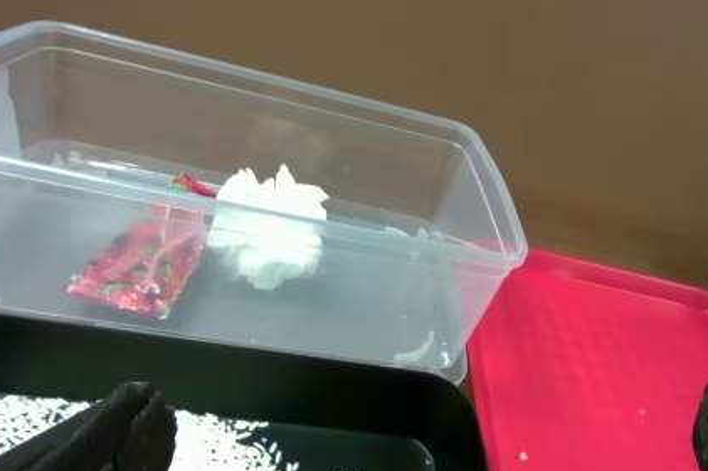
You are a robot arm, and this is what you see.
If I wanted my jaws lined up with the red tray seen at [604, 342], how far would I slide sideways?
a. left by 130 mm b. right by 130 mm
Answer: b.
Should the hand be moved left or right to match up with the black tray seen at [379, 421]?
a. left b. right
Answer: a.
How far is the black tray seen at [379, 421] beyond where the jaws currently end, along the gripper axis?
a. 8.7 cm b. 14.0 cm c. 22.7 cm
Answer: b.
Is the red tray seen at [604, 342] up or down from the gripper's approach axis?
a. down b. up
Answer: a.
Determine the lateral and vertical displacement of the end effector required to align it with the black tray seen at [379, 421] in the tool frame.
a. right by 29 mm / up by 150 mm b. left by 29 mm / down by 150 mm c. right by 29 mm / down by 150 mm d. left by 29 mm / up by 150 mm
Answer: b.
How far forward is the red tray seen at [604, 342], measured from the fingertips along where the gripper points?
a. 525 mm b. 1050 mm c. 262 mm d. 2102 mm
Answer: c.
